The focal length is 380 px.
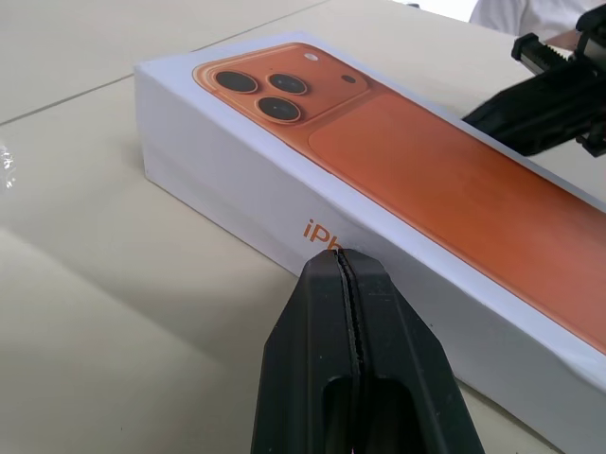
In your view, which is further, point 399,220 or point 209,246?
point 209,246

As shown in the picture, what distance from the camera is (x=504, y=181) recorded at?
133 mm

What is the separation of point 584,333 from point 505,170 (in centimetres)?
7.0

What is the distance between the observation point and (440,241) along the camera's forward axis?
0.095 m

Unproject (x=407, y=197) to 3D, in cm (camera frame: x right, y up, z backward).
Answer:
(2.9, 0.9, -10.5)

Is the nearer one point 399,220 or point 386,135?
point 399,220

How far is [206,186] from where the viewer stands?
4.96 inches

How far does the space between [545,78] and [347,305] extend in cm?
16.1

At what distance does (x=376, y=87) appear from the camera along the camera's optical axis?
155 mm

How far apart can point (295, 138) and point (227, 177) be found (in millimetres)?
25

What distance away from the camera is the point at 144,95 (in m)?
0.120

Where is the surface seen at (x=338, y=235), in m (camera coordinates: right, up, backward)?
(0.009, -0.002, -0.101)

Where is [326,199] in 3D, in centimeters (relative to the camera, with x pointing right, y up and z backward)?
(0.6, 0.7, -9.7)

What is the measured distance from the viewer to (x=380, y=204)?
9.9 cm

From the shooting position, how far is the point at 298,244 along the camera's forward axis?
0.373 ft

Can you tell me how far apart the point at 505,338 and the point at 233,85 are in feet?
0.353

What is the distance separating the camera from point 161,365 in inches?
3.95

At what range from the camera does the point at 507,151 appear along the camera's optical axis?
0.150 m

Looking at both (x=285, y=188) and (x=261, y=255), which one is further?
(x=261, y=255)

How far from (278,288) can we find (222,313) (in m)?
0.021

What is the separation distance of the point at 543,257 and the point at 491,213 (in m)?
0.019
